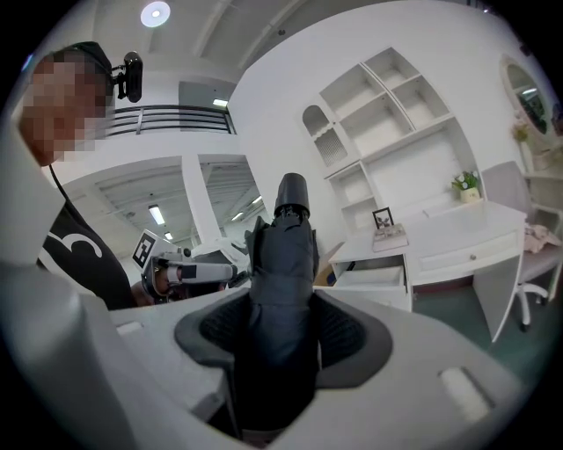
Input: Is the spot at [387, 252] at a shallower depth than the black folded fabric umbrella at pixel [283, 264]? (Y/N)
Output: N.
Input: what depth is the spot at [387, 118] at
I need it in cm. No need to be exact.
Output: 70 cm.
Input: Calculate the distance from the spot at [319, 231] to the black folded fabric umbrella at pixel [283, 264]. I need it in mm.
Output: 1414 mm.
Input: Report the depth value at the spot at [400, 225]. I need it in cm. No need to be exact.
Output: 63 cm.
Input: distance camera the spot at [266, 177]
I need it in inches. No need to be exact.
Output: 72 in.
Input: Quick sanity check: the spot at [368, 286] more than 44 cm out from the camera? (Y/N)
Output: Y.
